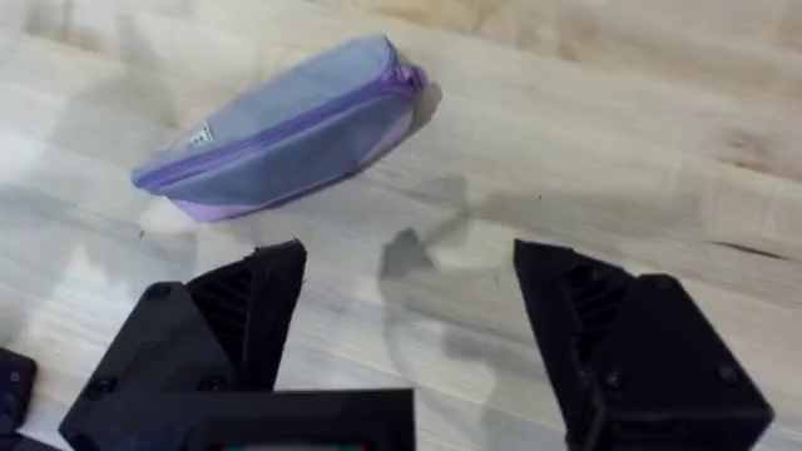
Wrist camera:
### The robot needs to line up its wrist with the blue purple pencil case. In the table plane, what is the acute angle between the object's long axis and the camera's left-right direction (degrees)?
Roughly 30 deg.

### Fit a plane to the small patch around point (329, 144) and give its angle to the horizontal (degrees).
Roughly 70 deg.

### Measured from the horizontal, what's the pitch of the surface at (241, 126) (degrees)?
Roughly 26 deg.

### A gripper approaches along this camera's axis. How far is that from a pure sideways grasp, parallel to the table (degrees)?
Roughly 81 deg.

